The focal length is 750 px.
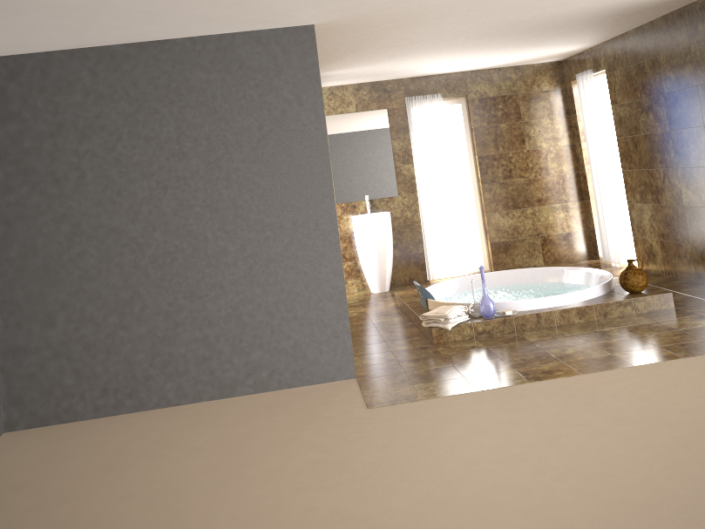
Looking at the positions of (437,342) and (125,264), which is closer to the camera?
(125,264)

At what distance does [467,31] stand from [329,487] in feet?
13.4

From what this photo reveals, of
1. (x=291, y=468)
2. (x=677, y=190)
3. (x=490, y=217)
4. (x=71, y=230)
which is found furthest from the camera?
(x=490, y=217)

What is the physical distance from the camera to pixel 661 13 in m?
6.58

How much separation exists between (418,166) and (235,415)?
4931 millimetres

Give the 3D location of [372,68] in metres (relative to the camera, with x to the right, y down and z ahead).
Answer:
(0.22, -2.08, 7.92)

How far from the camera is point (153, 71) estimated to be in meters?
5.18

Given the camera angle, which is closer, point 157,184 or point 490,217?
point 157,184

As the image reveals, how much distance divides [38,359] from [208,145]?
1.79m

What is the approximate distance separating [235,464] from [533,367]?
2074mm

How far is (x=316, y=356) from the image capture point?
5.48 metres

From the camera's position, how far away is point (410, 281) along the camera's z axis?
30.8 feet

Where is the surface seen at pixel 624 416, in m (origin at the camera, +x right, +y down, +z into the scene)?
(1.39, 0.75, 4.13)

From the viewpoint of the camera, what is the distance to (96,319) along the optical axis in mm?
5325

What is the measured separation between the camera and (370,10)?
4983mm

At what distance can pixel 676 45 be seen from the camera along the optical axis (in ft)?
21.6

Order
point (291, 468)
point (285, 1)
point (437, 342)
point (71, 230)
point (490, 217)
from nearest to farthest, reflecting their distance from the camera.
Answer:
point (291, 468) → point (285, 1) → point (71, 230) → point (437, 342) → point (490, 217)

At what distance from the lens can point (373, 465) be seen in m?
3.93

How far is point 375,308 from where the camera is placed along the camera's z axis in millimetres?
8071

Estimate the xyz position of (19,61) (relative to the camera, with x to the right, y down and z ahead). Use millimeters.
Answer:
(-2325, -1387, 5087)

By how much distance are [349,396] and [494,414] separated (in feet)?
3.50

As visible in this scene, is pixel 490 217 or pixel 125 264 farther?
pixel 490 217

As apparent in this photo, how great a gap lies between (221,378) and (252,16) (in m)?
2.46
